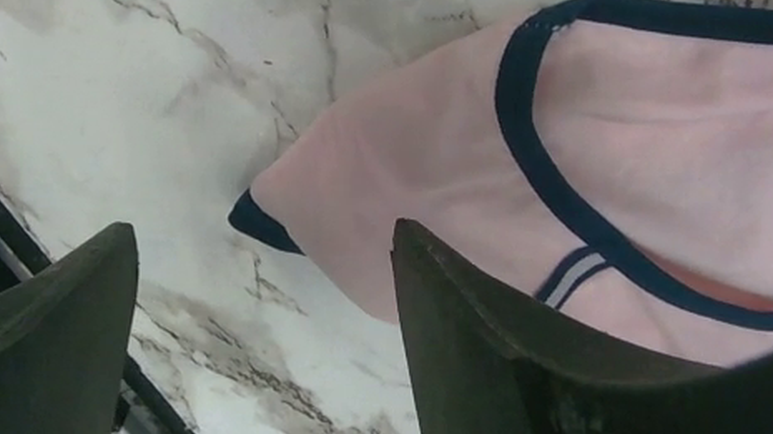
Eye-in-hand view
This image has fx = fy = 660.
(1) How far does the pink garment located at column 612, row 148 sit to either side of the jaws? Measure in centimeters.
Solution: Right: 8.7 cm.
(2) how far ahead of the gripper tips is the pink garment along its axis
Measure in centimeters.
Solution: ~2.4 cm.
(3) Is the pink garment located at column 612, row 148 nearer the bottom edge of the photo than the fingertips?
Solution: No.
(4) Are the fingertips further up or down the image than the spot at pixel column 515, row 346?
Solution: Up.
